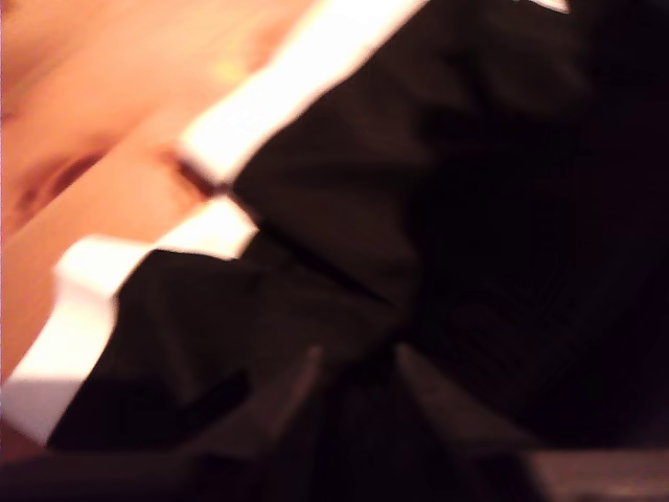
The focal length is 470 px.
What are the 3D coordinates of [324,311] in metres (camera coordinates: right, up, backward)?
(-0.010, -0.024, -0.221)

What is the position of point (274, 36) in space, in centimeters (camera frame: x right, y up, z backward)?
(-3.8, 11.8, -24.9)

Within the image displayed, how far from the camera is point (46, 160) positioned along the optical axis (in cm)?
22.5

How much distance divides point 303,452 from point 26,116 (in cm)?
21.6

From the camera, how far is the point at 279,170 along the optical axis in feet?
0.748

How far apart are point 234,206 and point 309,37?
100mm

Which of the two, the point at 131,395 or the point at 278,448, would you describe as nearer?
the point at 278,448

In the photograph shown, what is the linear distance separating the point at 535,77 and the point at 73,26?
0.242 meters

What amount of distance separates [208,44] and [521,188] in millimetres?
179

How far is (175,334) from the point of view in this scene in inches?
7.75

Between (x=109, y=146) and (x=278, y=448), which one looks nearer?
(x=278, y=448)

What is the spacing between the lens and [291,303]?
21.7cm

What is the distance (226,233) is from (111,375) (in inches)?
2.97

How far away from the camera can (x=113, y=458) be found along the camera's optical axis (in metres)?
0.058

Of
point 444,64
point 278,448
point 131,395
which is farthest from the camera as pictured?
point 444,64

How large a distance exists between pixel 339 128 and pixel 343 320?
3.82 inches

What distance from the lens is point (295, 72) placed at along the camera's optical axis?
0.241 meters

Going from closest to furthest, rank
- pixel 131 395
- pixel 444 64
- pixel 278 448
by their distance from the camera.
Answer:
1. pixel 278 448
2. pixel 131 395
3. pixel 444 64

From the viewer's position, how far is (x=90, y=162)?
22.8 cm

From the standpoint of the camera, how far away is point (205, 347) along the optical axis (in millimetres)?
199

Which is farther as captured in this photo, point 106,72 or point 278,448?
point 106,72

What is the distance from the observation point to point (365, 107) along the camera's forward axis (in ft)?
0.807

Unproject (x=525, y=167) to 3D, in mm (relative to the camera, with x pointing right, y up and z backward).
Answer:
(96, 50, -256)
